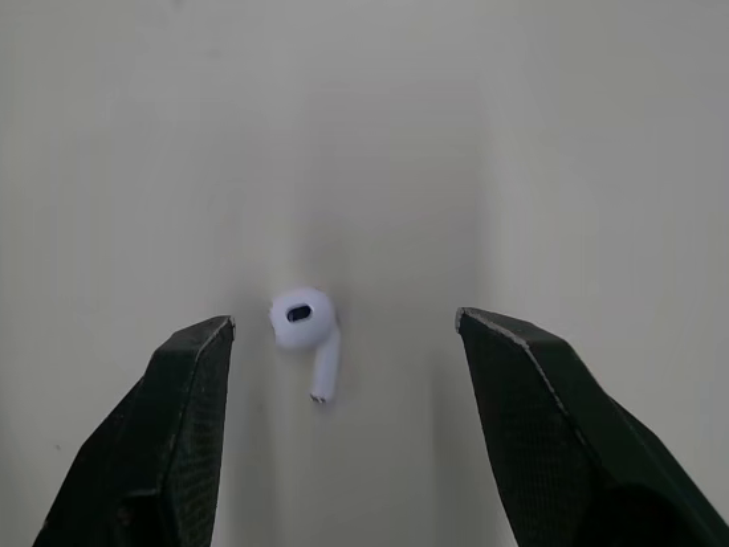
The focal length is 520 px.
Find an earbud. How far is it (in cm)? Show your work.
Location: (302, 318)
Endpoints: (296, 290), (324, 401)
Apparent size = √((324 − 296)² + (401 − 290)²) = 114 px
True size ≈ 3.1 cm
Distance from the camera = focal length × true size ÷ apparent size = 520 × 3.1 ÷ 114 = 14.1 cm
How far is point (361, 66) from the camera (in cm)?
13.4
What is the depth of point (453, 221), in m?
0.14
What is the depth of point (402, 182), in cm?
13.9
